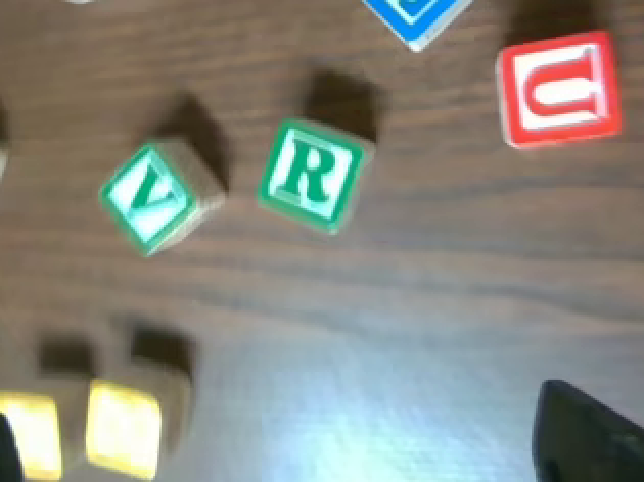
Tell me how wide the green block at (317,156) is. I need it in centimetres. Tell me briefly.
Something like 3.0 cm.
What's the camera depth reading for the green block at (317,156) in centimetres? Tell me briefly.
21.6 cm, roughly.
